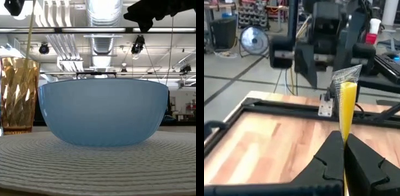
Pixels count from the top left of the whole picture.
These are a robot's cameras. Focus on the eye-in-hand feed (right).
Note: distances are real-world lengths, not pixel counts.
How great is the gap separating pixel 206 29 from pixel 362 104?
13.933 feet

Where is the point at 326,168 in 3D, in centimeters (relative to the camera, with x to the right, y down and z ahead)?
(0.8, 2.3, 6.6)

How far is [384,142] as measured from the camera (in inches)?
25.97

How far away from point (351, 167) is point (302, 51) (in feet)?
0.938

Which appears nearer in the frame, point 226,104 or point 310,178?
point 310,178

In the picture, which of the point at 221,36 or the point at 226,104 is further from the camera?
the point at 221,36

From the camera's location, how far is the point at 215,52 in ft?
13.672

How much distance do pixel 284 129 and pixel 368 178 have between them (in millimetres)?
665

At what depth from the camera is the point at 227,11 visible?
4.499 meters

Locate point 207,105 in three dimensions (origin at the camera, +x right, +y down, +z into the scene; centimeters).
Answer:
(-107.2, 8.5, 252.2)

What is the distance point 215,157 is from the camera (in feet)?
1.943

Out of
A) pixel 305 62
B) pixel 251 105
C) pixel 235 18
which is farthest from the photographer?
pixel 235 18

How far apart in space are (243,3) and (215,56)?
1.393 metres

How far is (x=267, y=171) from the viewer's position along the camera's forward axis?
549 millimetres

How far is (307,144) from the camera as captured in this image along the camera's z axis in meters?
0.649

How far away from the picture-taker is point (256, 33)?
393.9 cm

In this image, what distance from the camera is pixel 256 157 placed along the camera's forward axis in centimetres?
59.6
